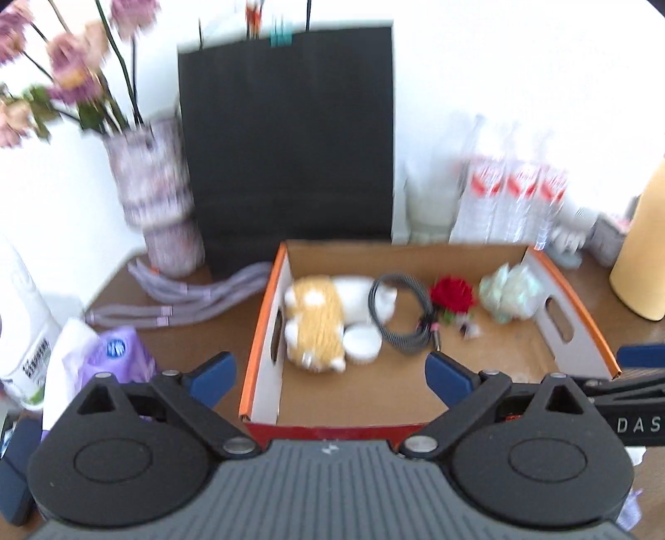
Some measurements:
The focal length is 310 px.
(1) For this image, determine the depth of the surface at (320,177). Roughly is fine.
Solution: About 0.35 meters from the camera.
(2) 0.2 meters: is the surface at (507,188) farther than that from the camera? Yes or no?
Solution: Yes.
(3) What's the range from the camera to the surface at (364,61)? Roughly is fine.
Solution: That's 0.26 meters.
